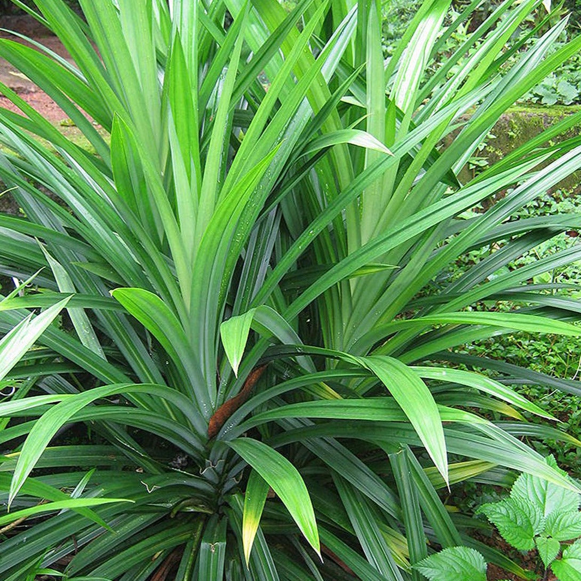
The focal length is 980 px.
Prompt: Which is nearer to us in this shot, the spot at (319, 471) or the light green leaf near (481, 385)?
Response: light green leaf near (481, 385)

Prompt: Say the depth of the dried brown leaf sheath. [metres] Round it. Digits only.
Response: 1.4

Prompt: Check whether the distance from the camera to the spot at (90, 99) exceeds 0.9 m.
Response: yes

Prompt: If I'm looking through this camera, how far away is the spot at (267, 136) in metres? Round it. Digits only.
Response: 1.3

Prompt: Find the depth of the spot at (314, 144). [metres] Round it. Digits only.
Response: 1.4

